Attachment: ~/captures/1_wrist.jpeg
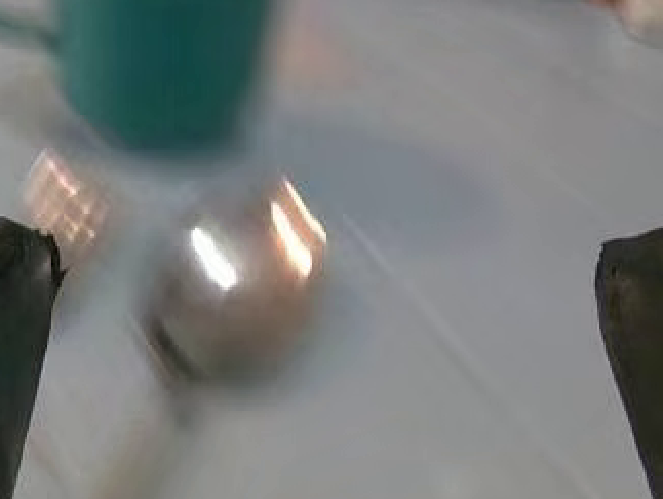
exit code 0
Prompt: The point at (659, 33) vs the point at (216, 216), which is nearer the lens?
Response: the point at (216, 216)

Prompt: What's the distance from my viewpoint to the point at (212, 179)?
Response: approx. 27.4 cm

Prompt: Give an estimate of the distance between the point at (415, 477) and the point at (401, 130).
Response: approx. 18.5 cm

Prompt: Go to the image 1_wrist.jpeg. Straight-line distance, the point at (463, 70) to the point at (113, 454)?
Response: approx. 30.1 cm

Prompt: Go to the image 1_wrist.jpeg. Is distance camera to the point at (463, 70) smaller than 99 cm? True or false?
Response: true

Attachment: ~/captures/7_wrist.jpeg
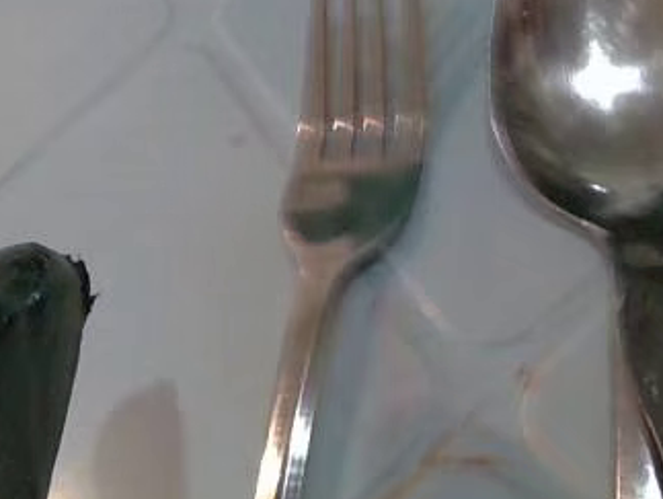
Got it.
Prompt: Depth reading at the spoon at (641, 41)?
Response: approx. 11.6 cm

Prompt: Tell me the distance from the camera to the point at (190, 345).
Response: approx. 13.3 cm

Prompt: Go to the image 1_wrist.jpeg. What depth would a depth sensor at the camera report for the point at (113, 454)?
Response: approx. 17.1 cm

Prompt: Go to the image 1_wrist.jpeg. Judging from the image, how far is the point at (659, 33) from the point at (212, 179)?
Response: approx. 36.7 cm

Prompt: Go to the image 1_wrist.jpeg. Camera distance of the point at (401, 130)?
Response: approx. 33.9 cm

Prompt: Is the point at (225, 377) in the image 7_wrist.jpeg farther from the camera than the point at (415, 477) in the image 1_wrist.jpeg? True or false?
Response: false

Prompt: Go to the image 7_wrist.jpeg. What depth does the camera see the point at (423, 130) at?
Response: approx. 13.3 cm

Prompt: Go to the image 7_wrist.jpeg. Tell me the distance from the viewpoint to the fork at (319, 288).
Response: approx. 12.8 cm

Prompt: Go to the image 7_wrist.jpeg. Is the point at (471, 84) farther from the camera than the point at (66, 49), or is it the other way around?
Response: the point at (66, 49)

